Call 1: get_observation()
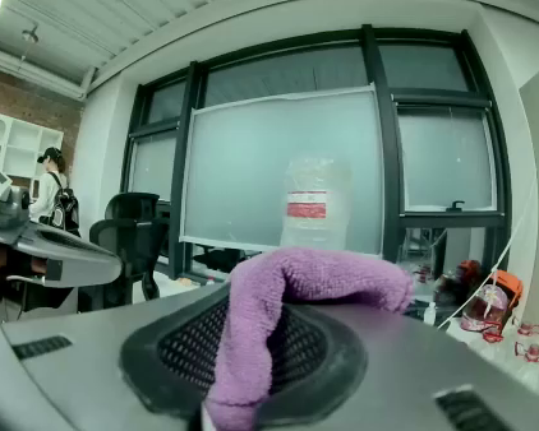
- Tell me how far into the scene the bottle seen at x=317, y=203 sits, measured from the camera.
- 686 mm.
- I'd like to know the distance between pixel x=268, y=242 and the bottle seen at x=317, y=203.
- 811 mm.
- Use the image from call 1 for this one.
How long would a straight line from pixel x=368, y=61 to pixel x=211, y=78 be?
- 1473 mm.
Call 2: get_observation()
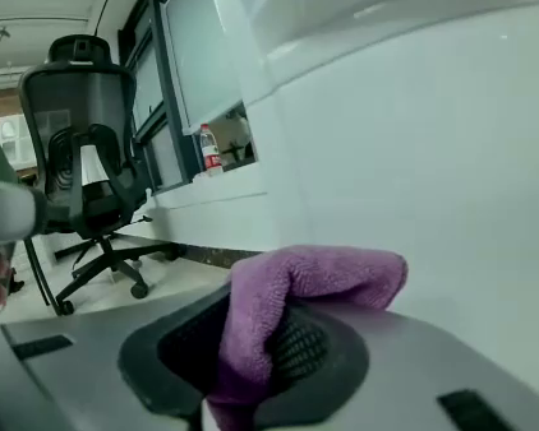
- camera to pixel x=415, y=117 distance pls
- 68 mm.
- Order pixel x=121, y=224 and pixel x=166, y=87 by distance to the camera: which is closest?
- Pixel x=121, y=224.
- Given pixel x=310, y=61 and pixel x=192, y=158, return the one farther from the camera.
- Pixel x=192, y=158.
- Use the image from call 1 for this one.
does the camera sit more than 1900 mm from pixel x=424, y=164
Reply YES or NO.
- NO.
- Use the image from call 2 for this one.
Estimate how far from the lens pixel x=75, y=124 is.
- 493 mm.
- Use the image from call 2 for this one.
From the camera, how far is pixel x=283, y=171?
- 117 mm.
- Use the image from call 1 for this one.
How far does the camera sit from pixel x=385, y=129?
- 1081 mm.
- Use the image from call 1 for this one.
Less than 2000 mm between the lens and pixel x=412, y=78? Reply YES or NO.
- YES.
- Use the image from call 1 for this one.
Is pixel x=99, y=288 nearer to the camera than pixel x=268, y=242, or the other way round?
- Pixel x=99, y=288.
